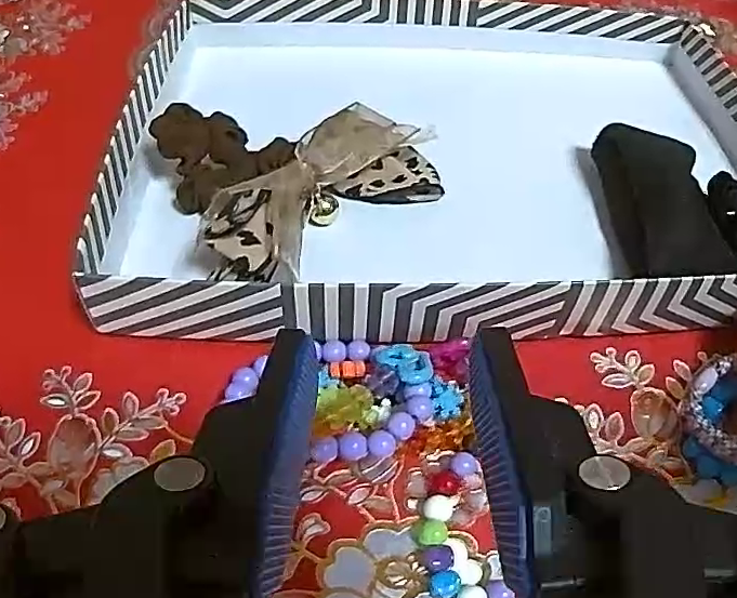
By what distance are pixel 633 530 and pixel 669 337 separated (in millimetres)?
213

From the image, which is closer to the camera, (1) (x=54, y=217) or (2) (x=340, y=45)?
(1) (x=54, y=217)

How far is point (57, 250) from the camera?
282 millimetres

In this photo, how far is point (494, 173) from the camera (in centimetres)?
32.2

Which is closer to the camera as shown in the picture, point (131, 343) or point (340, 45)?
point (131, 343)

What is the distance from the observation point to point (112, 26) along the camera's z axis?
1.362ft

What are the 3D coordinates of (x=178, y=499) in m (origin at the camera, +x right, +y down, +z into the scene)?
(-0.023, 0.025, 0.078)

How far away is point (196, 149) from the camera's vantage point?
0.282 m

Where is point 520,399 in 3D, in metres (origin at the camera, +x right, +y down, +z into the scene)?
(0.023, 0.016, 0.100)

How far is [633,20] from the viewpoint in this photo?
14.80 inches

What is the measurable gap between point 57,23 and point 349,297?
13.77 inches

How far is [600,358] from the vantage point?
25.6 cm

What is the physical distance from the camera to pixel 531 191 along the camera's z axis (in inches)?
12.36

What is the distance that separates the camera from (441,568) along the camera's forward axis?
0.196m

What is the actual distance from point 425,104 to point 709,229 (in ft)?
0.563

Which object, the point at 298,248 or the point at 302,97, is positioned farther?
the point at 302,97

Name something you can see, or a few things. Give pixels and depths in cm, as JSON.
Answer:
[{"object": "leopard-print bow", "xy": [310, 185], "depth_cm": 27.7}]
